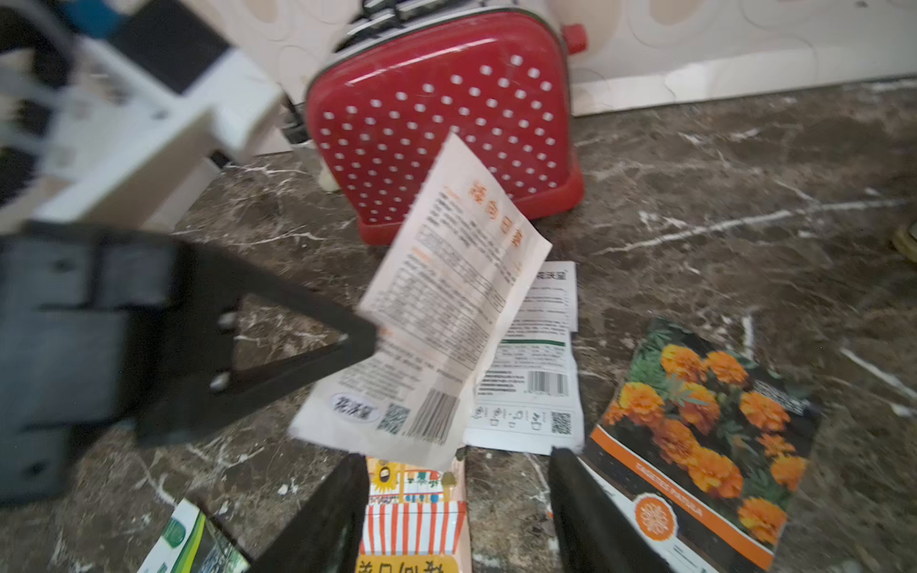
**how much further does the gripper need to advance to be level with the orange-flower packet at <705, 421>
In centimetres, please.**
About 10.2 cm.

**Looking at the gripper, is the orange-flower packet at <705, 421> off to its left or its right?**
Right.

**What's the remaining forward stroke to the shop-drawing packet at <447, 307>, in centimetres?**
About 10.5 cm.

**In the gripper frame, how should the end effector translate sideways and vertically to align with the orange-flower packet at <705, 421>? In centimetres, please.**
Right: 17.6 cm / down: 9.5 cm.

